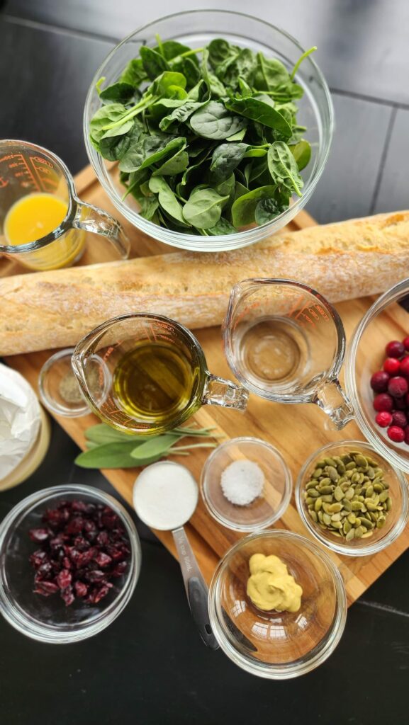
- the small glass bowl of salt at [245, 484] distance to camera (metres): 0.711
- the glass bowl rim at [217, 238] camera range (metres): 0.657
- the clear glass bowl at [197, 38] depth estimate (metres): 0.732
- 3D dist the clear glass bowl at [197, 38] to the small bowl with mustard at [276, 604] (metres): 0.496
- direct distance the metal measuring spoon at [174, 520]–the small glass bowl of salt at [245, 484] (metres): 0.069
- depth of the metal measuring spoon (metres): 0.705
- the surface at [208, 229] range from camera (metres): 0.661
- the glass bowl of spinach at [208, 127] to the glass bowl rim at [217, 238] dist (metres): 0.086
